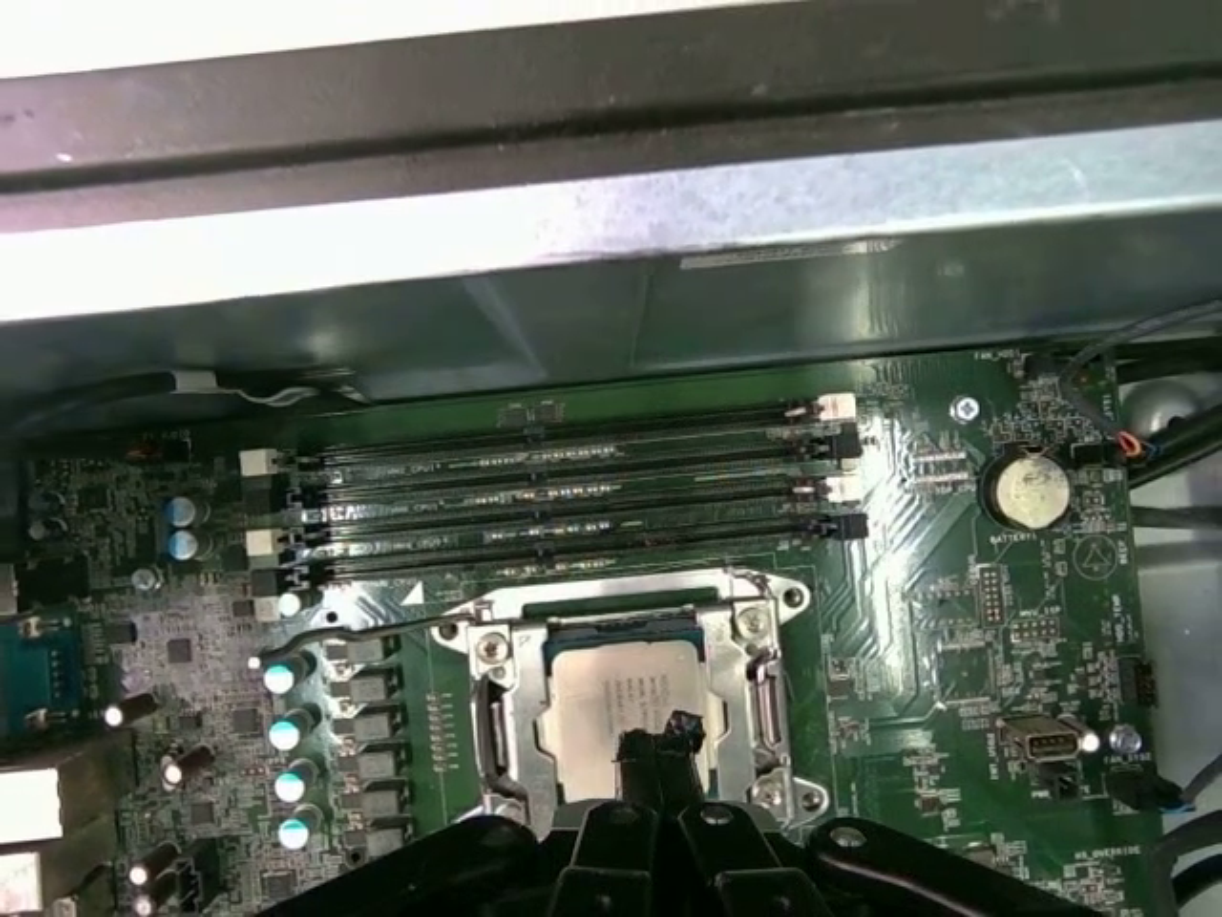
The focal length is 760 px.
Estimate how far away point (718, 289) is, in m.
0.124
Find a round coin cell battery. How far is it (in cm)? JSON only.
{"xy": [1026, 490], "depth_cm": 20.3}
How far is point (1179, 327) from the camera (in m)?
0.214
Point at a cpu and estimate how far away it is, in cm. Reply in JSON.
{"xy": [608, 698], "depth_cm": 20.0}
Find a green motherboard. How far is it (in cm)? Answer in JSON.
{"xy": [955, 631], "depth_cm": 20.9}
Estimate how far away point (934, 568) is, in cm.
20.9
